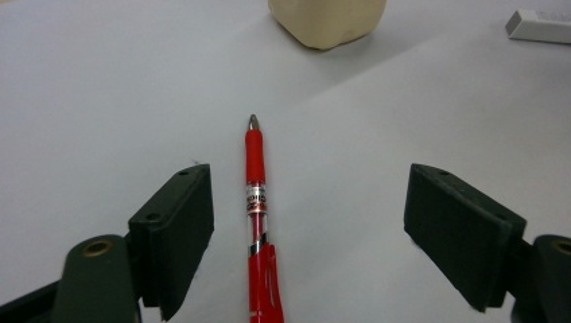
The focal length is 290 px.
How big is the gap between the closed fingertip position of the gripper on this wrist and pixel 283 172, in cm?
7.5

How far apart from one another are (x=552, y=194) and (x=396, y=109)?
0.115m

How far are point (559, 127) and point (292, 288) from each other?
9.42 inches

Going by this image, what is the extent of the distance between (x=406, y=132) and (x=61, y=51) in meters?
0.277

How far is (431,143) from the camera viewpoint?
208mm

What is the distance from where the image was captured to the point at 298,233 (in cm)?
16.7

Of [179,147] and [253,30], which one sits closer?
[179,147]

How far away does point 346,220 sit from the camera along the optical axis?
6.82 inches

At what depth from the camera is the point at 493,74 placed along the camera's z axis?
25.2 cm

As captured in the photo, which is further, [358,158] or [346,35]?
[346,35]

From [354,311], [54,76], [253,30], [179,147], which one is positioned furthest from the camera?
[253,30]

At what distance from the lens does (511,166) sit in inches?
7.94

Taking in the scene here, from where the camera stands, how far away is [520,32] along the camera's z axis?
27.2 cm

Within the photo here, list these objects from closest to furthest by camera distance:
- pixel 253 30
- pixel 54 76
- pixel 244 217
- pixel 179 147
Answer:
pixel 244 217
pixel 179 147
pixel 54 76
pixel 253 30

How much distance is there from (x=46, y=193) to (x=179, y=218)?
152 mm

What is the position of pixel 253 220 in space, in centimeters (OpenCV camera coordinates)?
(-1.7, 3.2, 16.2)

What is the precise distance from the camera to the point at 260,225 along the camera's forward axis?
0.160m

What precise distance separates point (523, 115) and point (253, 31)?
0.233 m

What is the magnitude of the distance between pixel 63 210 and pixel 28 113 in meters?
0.086

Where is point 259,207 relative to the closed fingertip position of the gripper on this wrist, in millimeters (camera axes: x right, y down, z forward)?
(-24, 18, 51)

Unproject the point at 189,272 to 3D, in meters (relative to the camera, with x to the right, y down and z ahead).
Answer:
(-0.024, 0.028, 0.074)

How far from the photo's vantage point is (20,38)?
0.238 metres

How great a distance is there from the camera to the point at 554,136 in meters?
0.218

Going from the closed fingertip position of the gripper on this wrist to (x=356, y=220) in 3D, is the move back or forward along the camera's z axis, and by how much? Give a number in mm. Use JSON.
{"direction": "forward", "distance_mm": 60}

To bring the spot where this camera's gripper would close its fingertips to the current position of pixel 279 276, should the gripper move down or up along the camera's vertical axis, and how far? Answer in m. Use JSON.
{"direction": "down", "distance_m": 0.053}

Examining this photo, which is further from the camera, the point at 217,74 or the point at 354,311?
the point at 217,74

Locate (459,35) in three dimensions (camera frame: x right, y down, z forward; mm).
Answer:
(168, -122, 280)
